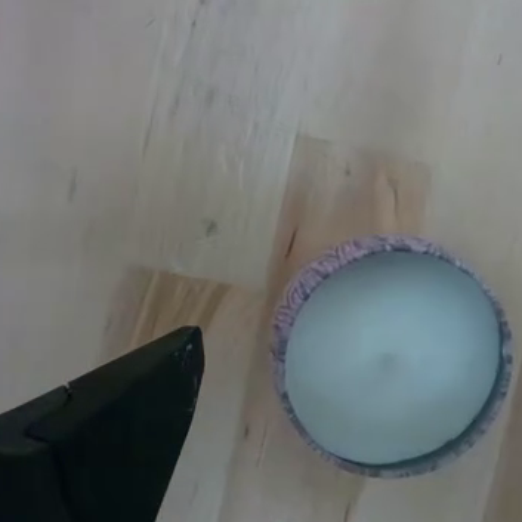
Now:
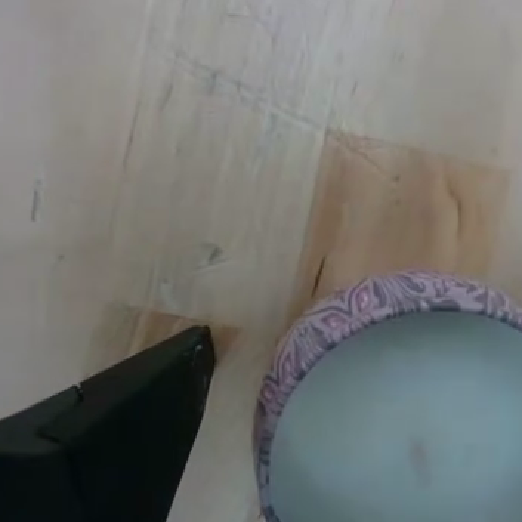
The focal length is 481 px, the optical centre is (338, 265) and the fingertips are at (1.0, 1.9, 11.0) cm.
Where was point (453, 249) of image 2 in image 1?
[392, 223]
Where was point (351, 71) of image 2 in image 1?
[313, 92]
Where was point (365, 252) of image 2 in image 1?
[326, 225]
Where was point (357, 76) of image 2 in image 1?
[318, 95]
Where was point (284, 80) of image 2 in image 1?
[264, 97]
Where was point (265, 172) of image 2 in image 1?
[249, 165]
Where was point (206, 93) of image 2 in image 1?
[205, 105]
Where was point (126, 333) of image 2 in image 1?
[141, 289]
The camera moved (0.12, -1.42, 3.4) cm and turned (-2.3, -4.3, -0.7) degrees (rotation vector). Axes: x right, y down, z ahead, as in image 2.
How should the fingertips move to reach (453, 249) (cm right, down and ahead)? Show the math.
Same point in image 1: (392, 223)
Lens distortion: small
With the camera's turn undone = (392, 223) rotated by (2.3, 4.3, 0.7) degrees = (430, 204)
Disparity in y = 204 − 249 = -45 px
Pixels from centre = 204 − 265 = -61 px
Depth = (focal length × move down − pixels from centre × move ahead) / disparity = (481 × (-1.42) − (-61) × 3.4) / (-45) = (-683.02 − (-207.4)) / (-45) = -475.62 / (-45) = 10.6 cm
Right of the camera = (x − centre x) × depth / focal length = (453 − 338) × 10.6 / 481 = 2.5 cm
Down from the camera = (y − centre y) × depth / focal length = (249 − 265) × 10.6 / 481 = -0.4 cm
Offset = (right, down, depth) − fingertips = (2.5, -0.4, 10.6) − (1.0, 1.9, 11.0) = (1.5, -2.3, -0.4) cm
Between the fingers? no
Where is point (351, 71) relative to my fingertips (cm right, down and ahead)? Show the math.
Same point in image 1: (313, 92)
Lens distortion: small
With the camera's turn undone = (313, 92) rotated by (2.3, 4.3, 0.7) degrees = (351, 70)
Disparity in y = 70 − 71 = -1 px, too small to triangulate
Estimated depth ≈ 10.1 cm
Right of the camera = (x − centre x) × depth / focal length = (351 − 338) × 10.1 / 481 = 0.3 cm
Down from the camera = (y − centre y) × depth / focal length = (71 − 265) × 10.1 / 481 = -4.1 cm
Offset = (right, down, depth) − fingertips = (0.3, -4.1, 10.1) − (1.0, 1.9, 11.0) = (-0.7, -6.0, -0.9) cm
Between the fingers? no
